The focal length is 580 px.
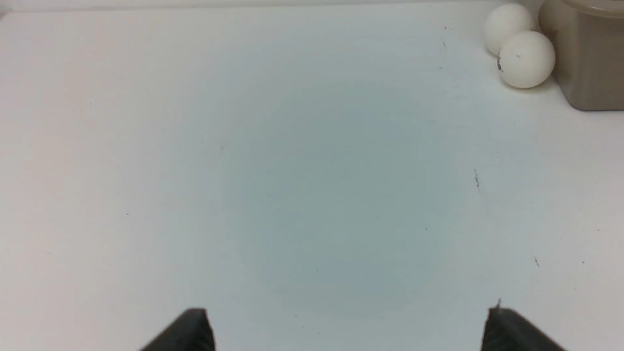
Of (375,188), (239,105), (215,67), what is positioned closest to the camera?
(375,188)

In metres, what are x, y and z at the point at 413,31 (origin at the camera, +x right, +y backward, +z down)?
(0.088, -0.507, -0.124)

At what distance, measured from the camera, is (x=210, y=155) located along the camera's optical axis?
383mm

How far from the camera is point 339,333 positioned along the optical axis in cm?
27.2

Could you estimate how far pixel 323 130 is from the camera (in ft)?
1.312

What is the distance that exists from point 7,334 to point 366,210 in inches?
7.57

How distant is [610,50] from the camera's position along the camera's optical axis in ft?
1.162

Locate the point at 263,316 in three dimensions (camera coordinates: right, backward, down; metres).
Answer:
(-0.024, -0.282, 0.068)

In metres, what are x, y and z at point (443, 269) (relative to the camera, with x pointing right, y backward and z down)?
(0.069, -0.300, 0.049)

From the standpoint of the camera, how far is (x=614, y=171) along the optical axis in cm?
35.4

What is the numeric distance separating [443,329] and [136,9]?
43.0 centimetres

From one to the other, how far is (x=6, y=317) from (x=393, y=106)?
0.891 feet

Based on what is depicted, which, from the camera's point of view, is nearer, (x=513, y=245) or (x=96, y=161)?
(x=513, y=245)

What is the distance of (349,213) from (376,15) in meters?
0.261

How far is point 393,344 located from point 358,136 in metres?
0.165

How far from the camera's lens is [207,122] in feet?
1.352

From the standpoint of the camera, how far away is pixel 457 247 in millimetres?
311

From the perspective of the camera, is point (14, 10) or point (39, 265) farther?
point (14, 10)

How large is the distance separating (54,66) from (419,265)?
1.127ft

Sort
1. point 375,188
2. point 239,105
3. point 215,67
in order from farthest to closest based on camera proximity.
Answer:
point 215,67
point 239,105
point 375,188

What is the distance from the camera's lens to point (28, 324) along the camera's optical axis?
0.284m

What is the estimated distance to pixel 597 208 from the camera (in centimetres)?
33.0
